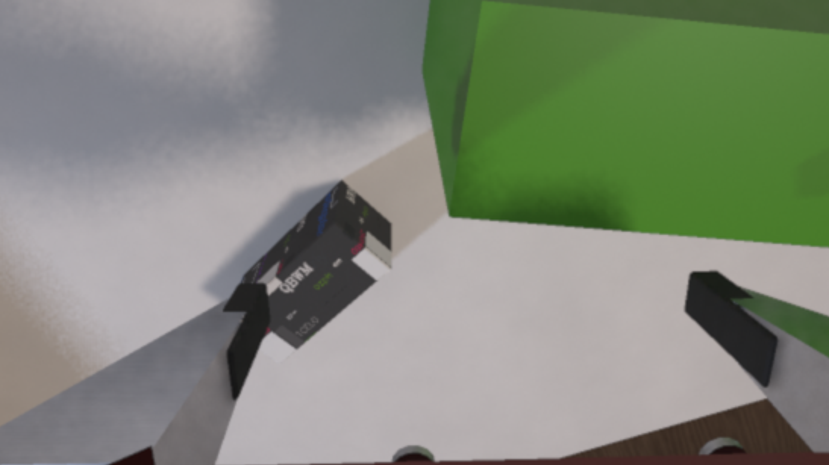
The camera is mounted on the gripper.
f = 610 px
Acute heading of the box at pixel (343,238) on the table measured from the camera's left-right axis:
44°
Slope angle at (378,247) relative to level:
89°
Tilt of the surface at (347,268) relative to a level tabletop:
0°
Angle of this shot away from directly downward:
29°
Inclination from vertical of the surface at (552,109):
90°
